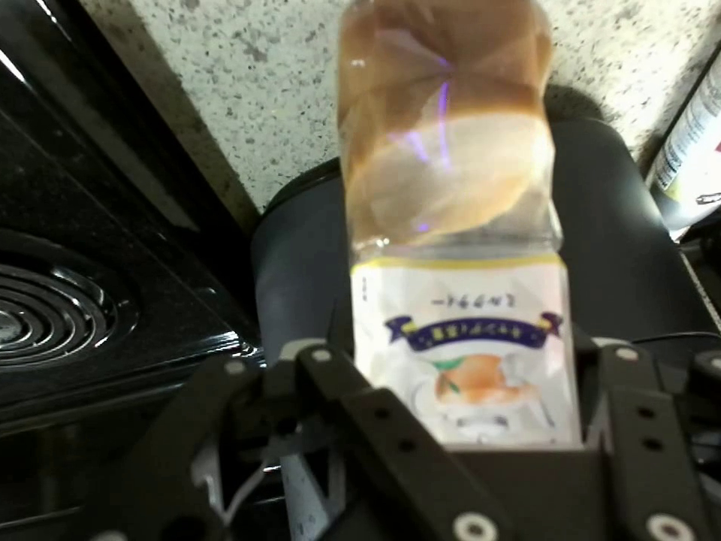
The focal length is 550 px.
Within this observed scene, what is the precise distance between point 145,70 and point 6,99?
0.259ft

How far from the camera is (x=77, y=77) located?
22.2 centimetres

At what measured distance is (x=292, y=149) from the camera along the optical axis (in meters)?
0.323

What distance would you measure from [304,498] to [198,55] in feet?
0.732

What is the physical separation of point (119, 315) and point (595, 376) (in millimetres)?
298

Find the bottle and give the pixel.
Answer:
(447, 188)

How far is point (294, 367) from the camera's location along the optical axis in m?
0.128

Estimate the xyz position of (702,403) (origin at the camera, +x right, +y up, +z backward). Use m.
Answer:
(0.071, -0.028, -0.118)

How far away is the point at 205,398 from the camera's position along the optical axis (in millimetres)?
106

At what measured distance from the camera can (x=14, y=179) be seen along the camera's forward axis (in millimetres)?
227

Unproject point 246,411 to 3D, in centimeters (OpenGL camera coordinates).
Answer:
(-2.2, -2.8, -10.8)

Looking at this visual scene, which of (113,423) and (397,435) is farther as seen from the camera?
(113,423)

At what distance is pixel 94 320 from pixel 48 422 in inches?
6.54

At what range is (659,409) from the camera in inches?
3.94

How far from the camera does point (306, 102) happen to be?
295 mm

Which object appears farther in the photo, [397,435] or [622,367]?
[622,367]

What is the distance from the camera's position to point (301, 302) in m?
0.299

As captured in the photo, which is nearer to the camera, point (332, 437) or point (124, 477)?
point (124, 477)
